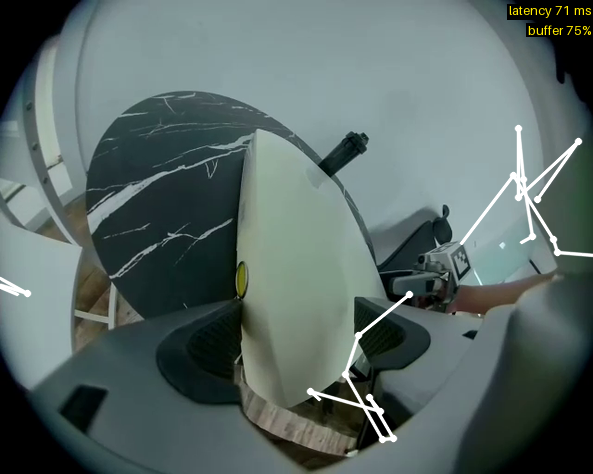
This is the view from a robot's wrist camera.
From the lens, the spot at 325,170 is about 0.499 meters away.
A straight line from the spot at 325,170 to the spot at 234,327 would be 0.541 meters long.
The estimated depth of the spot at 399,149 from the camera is 0.643 meters.
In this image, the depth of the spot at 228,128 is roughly 0.254 meters.
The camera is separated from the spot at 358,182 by 0.812 meters.
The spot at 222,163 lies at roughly 0.194 meters from the camera.
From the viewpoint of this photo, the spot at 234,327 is 0.084 meters away.
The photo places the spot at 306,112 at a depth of 0.632 meters.
